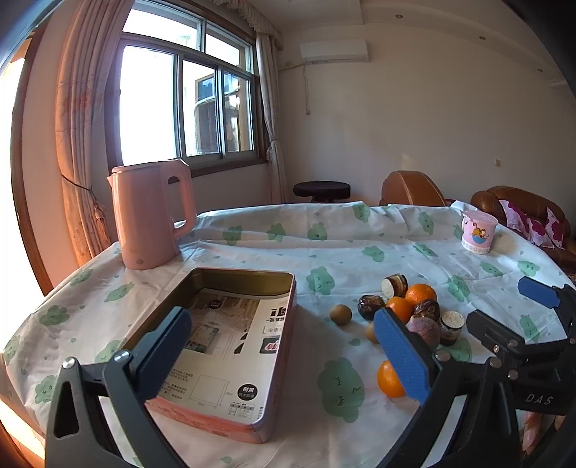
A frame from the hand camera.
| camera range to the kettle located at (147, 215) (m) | 0.38 |
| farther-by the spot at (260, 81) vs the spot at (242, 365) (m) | 1.75 |
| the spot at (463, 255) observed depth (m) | 0.37 |
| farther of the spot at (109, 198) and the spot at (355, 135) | spot at (355, 135) |
